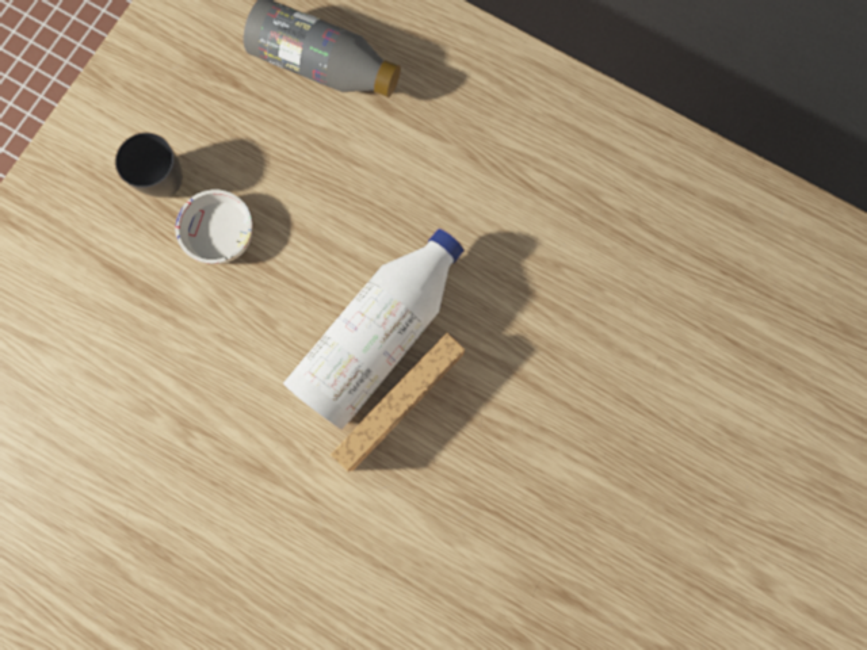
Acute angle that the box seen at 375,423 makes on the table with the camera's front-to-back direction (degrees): 43 degrees
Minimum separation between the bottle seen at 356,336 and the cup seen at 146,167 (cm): 18.9 cm
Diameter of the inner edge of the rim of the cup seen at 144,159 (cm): 4.8 cm
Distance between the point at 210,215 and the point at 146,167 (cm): 7.5 cm
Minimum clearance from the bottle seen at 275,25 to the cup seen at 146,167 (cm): 11.2 cm
